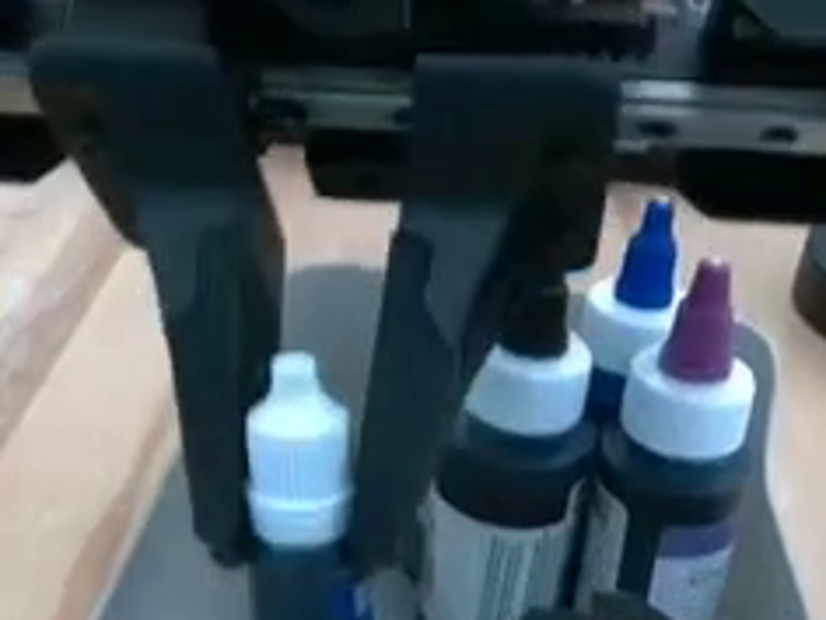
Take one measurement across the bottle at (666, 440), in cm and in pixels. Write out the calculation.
True size ≈ 3.0 cm
Edge pixels: (614, 429), (751, 458)
Size in pixels = √((751 - 614)² + (458 - 429)²) = 140 px
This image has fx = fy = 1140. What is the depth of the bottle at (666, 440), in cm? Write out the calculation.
Distance = focal length · true size / size in pixels = 1140 · 3.0 / 140 = 24.4 cm
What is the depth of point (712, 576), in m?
0.253
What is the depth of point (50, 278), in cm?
46.9
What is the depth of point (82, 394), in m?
0.395
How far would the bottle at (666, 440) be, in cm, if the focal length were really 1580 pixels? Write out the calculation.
Distance = focal length · true size / size in pixels = 1580 · 3.0 / 140 = 33.9 cm
